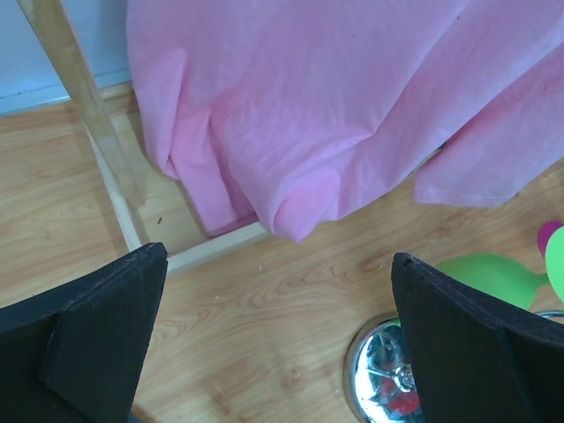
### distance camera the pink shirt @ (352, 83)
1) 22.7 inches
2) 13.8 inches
2)

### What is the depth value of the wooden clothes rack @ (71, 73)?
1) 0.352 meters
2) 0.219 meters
2)

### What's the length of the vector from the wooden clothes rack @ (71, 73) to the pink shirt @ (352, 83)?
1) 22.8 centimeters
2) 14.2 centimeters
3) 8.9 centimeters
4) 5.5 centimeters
1)

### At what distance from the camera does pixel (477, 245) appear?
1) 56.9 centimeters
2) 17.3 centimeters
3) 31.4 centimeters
1)

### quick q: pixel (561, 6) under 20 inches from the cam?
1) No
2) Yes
2)

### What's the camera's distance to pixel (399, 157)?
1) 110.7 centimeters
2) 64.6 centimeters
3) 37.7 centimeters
3)

